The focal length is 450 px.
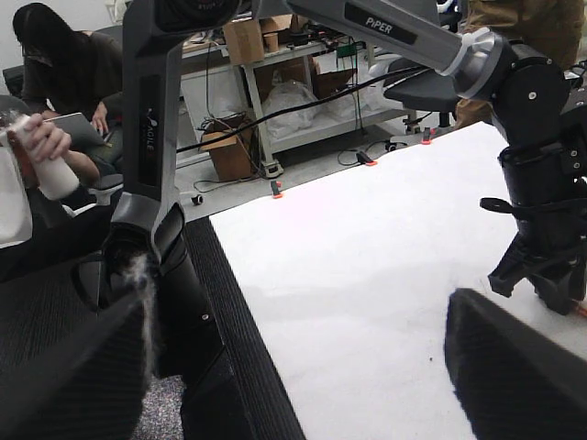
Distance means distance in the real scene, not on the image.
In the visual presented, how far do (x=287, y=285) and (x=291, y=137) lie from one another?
2343mm

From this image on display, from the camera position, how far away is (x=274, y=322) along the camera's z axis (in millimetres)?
564

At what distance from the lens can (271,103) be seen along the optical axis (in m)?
3.083

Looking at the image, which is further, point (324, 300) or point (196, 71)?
point (196, 71)

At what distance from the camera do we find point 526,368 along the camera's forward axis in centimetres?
8.0

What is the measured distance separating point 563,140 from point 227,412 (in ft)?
1.307

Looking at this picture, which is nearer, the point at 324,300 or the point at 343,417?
the point at 343,417

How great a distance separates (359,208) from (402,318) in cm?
27.6

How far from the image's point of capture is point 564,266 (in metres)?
0.437

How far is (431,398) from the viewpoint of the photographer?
0.434 meters

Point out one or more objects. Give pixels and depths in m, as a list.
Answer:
- seated person (55, 82): 2.098 m

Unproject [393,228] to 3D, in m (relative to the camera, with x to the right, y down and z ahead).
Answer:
(0.148, 0.043, 0.705)

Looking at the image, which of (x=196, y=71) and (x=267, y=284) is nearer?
(x=267, y=284)

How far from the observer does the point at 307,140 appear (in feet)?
9.702

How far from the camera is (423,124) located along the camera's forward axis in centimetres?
307.4

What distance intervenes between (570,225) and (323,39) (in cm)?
268.9

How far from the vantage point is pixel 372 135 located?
10.328 ft

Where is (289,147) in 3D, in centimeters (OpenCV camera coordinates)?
(-5.0, -34.6, 291.0)
